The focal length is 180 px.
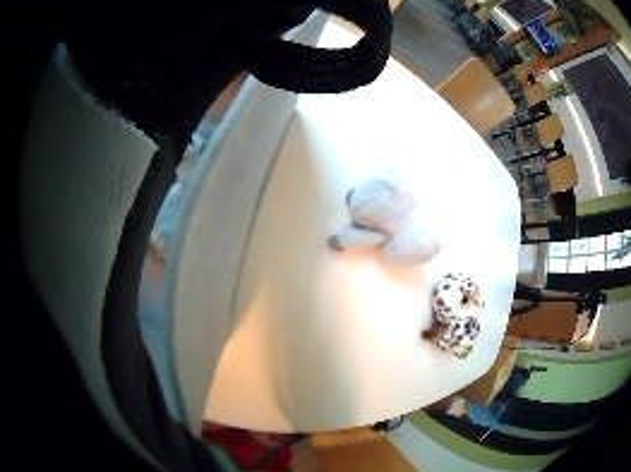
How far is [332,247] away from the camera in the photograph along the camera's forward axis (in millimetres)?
237

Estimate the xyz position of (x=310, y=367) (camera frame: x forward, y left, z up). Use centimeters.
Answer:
(22.9, 1.2, -19.1)

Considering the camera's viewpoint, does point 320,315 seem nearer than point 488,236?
Yes

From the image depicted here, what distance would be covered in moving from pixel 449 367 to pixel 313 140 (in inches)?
21.94

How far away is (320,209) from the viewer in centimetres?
23.8

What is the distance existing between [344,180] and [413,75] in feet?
1.21

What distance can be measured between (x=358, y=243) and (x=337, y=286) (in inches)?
2.64

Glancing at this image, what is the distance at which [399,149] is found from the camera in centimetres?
27.2

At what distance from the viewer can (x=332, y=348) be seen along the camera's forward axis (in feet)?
0.78

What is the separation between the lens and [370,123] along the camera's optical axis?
26.0 centimetres

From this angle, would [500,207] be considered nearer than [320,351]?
No

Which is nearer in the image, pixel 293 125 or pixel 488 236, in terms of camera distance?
pixel 293 125

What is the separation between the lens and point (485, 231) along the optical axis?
1.105ft

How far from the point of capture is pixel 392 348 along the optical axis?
26.0cm

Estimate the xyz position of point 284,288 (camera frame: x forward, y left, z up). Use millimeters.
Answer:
(225, 40, -66)

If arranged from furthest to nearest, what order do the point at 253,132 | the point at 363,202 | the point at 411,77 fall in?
the point at 411,77 > the point at 363,202 > the point at 253,132

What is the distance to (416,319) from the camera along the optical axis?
272 mm

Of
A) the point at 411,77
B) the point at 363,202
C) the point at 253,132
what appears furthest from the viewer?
the point at 411,77

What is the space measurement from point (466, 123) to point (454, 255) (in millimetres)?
392

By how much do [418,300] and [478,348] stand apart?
0.34 metres

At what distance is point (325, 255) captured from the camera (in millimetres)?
238

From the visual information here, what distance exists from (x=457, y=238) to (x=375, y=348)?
0.27 meters

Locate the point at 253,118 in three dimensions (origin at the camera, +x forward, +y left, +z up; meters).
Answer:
(0.080, 0.034, 0.059)
